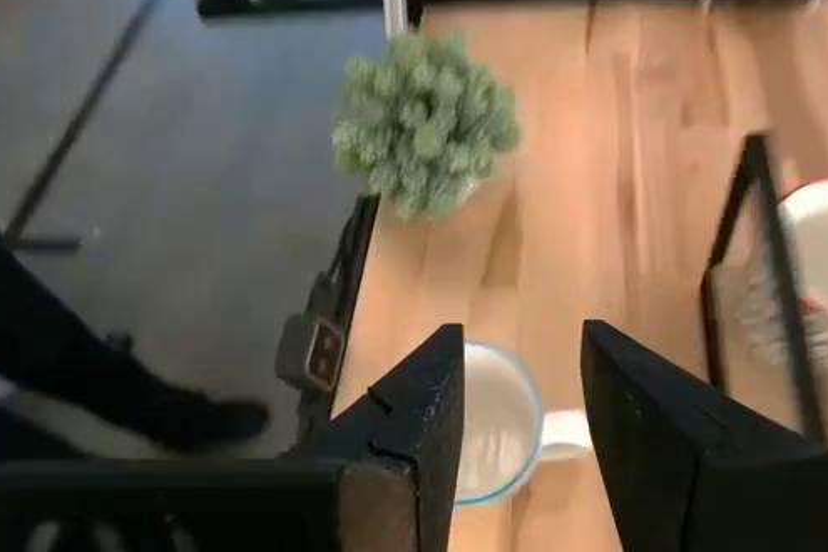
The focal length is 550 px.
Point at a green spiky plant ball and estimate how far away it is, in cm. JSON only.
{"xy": [425, 117], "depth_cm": 37.8}
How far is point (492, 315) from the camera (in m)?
0.43
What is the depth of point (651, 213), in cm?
45.6
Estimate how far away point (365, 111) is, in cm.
38.6
